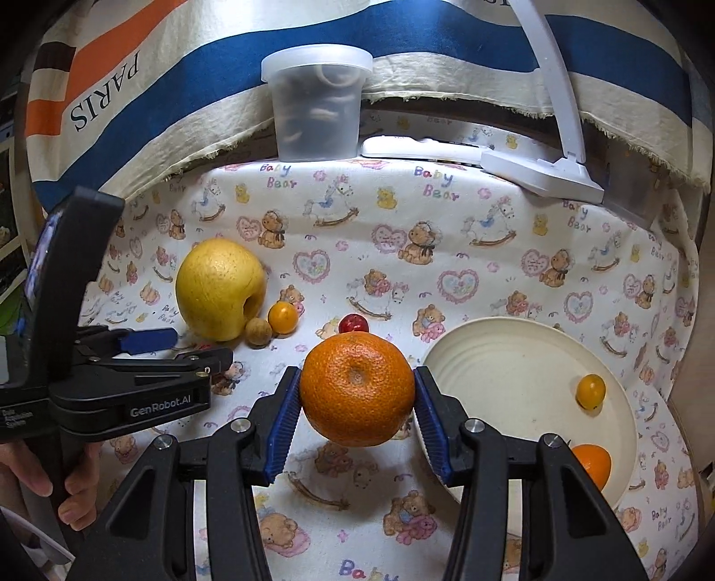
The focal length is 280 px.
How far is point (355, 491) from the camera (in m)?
0.13
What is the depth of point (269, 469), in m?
0.06
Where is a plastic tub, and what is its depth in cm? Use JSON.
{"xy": [316, 83], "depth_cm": 17.1}
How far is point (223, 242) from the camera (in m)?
0.21
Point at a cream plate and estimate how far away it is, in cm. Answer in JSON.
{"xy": [515, 374], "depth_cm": 19.8}
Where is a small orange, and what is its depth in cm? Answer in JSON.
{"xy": [356, 380], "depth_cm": 10.0}
